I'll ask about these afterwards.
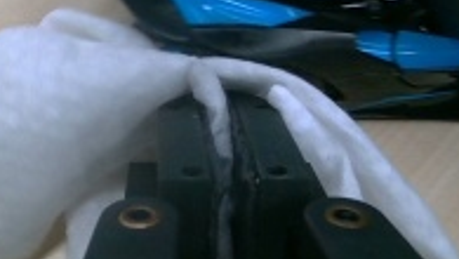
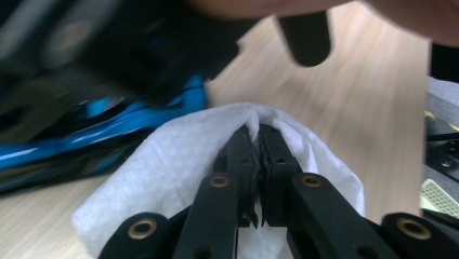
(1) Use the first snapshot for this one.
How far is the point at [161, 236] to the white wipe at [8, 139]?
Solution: Just about 3 cm.
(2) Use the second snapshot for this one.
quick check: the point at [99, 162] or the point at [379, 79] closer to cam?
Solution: Should be the point at [99, 162].
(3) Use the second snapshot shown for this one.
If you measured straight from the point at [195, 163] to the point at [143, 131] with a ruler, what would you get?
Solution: They're about 3 cm apart.
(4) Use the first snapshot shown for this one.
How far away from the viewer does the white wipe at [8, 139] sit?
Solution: Roughly 8 cm.
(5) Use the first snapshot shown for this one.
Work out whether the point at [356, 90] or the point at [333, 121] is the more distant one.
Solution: The more distant is the point at [356, 90].
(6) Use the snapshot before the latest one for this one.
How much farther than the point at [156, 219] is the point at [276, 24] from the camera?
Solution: That's about 4 cm.
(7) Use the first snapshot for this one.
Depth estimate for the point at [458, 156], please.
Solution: Depth: 13 cm.
